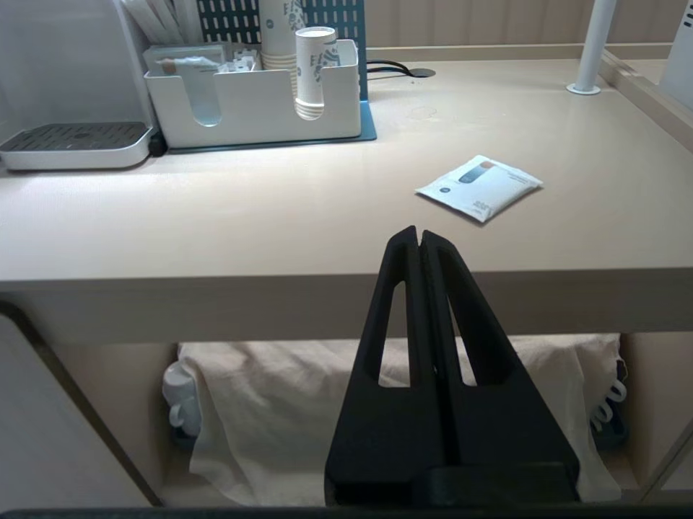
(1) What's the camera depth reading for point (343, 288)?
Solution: 46.2 centimeters.
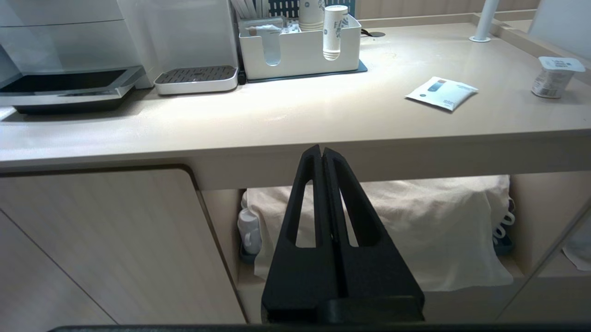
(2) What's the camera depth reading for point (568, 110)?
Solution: 55.0 centimeters.
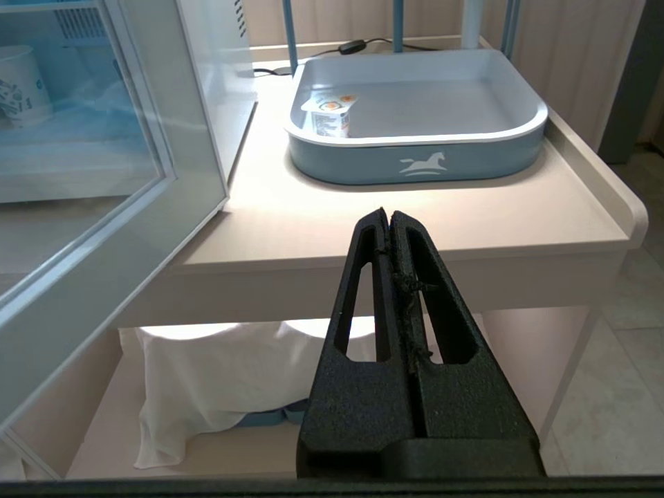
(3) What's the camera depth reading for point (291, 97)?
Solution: 62.6 centimeters.
